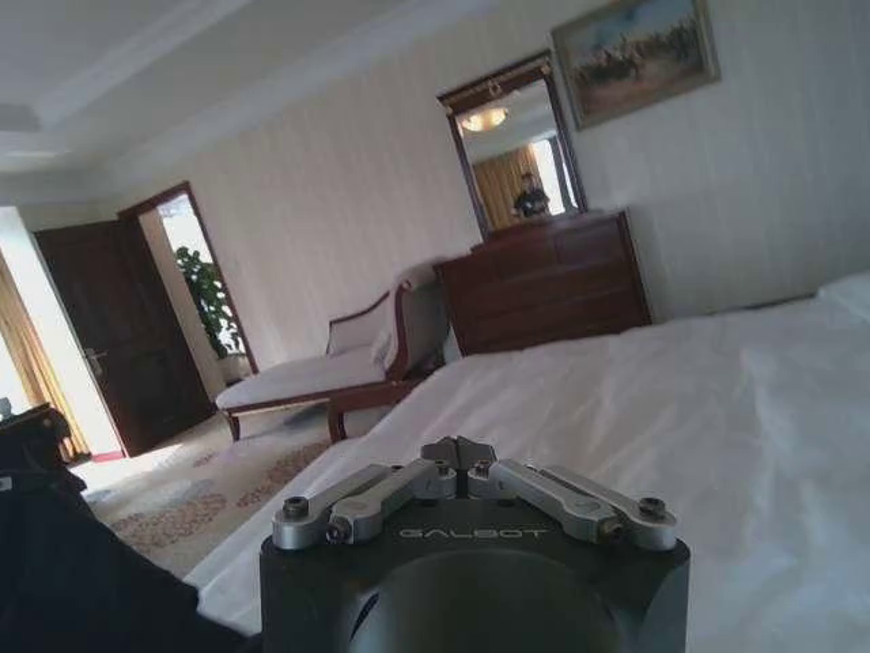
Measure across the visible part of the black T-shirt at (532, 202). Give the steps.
True size ≈ 21.9 cm
Edge pixels: (514, 206), (548, 199)
Size in the image = √((548 - 514)² + (206 - 199)²) = 35 px
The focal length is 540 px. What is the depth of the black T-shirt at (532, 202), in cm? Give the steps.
Depth = focal length × true size / size in the image = 540 × 21.9 / 35 = 337.9 cm
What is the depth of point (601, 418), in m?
1.01
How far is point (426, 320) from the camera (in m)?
3.39
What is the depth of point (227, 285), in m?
4.46
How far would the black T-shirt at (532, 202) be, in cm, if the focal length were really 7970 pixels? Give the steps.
Depth = focal length × true size / size in the image = 7970 × 21.9 / 35 = 4986.9 cm
